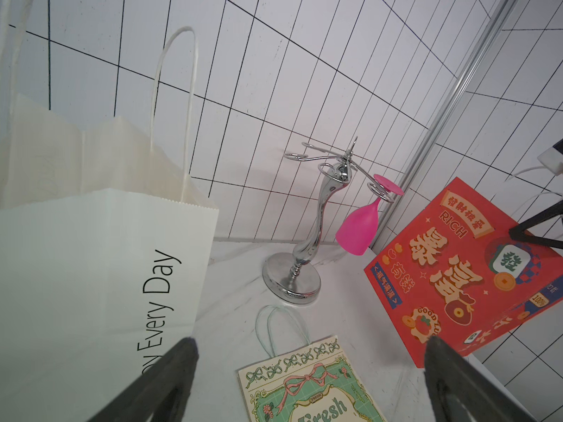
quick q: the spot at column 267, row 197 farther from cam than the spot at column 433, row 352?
Yes.
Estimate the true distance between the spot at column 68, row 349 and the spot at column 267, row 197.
19.6 inches.
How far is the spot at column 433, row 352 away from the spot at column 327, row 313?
19.1 inches.
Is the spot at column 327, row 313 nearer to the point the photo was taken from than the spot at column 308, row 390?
No.
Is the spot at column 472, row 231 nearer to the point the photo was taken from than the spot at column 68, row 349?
No.
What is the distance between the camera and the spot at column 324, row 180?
18.7 inches.
